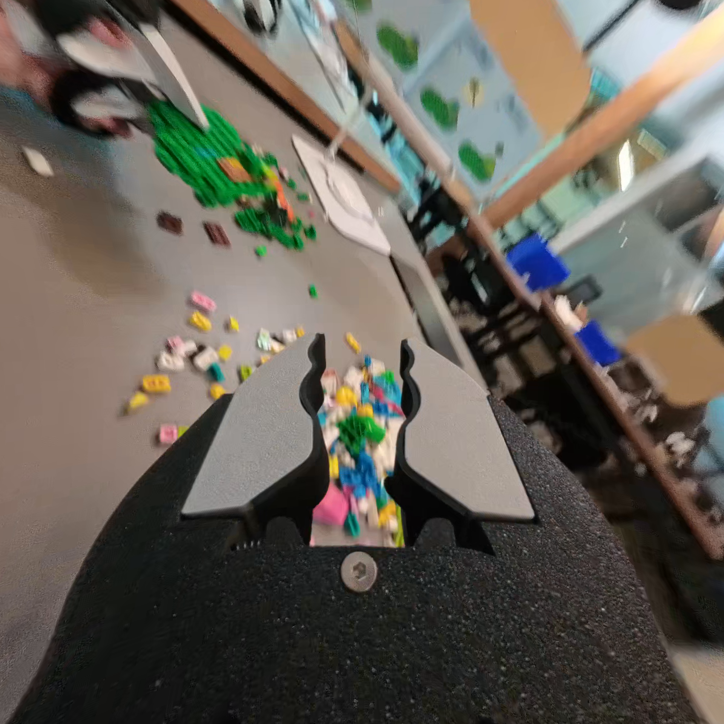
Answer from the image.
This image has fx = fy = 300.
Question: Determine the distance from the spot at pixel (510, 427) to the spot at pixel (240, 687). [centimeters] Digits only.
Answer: 7.4

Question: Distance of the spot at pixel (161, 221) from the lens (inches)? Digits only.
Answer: 9.5

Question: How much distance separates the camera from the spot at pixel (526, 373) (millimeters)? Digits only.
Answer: 3688

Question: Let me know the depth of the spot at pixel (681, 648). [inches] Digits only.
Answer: 100.8

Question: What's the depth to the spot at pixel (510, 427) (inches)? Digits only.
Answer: 3.2

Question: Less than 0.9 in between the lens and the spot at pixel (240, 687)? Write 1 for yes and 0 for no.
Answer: 0

